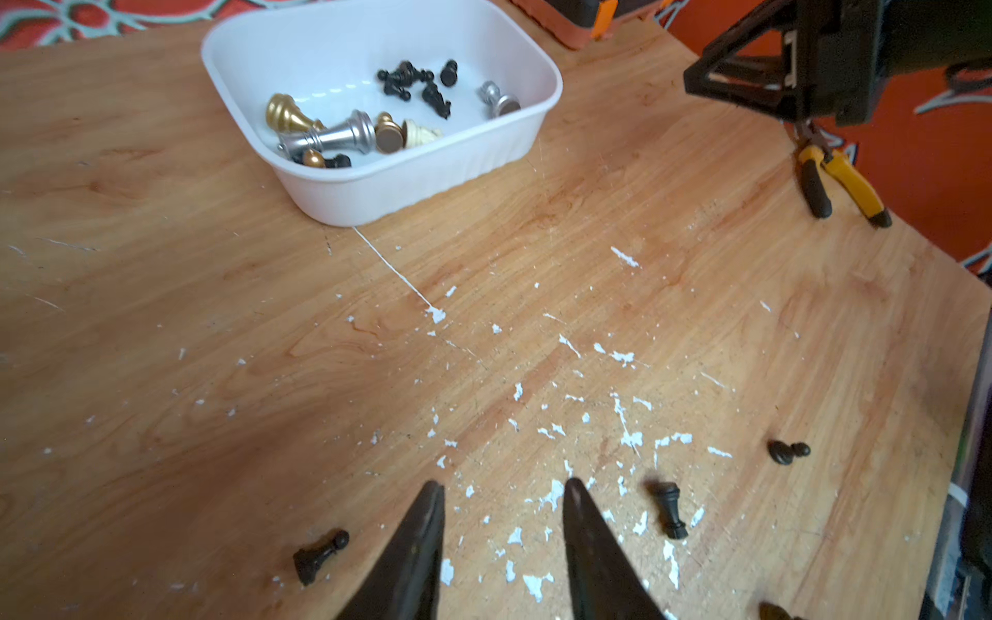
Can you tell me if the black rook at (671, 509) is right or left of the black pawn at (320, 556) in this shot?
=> right
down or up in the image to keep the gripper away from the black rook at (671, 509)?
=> up
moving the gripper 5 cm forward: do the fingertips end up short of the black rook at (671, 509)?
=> yes
